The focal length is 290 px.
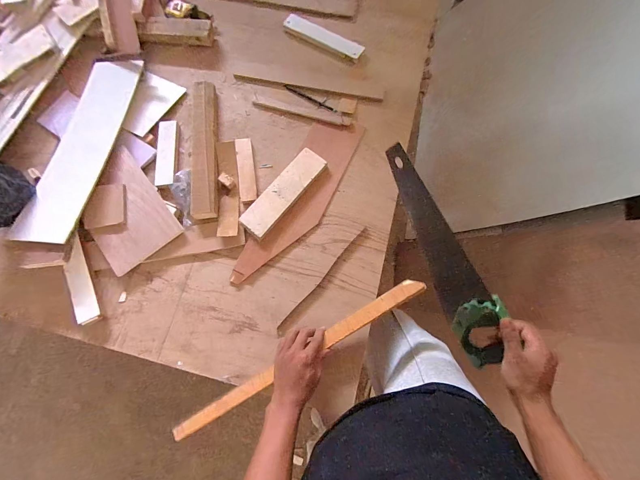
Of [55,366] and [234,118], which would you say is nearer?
[234,118]

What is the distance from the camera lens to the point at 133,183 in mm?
693

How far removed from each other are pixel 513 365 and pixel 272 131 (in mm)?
707

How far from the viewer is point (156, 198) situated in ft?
2.268

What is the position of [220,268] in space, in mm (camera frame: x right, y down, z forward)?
(-227, 67, 662)

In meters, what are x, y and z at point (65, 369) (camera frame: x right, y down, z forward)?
(-1.156, 0.589, 1.314)

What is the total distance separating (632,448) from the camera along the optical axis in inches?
35.18

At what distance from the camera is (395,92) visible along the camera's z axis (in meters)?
0.768

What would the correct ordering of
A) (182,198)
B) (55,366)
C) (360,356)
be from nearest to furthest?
(360,356), (182,198), (55,366)

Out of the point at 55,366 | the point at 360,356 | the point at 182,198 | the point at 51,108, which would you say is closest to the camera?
the point at 360,356

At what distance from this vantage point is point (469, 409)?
45.4 centimetres

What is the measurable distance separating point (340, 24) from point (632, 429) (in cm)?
150.5

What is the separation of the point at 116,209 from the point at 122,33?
0.515 metres

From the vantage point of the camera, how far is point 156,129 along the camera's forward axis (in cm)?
75.2

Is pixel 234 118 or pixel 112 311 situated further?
pixel 234 118

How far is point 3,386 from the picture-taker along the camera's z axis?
128.5 centimetres

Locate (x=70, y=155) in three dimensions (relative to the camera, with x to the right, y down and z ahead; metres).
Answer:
(-0.609, -0.207, 0.708)

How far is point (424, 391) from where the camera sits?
0.512 metres

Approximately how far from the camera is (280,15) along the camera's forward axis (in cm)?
83.3

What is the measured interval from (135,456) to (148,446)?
87mm

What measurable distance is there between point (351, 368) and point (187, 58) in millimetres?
912

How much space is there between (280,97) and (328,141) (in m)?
0.192
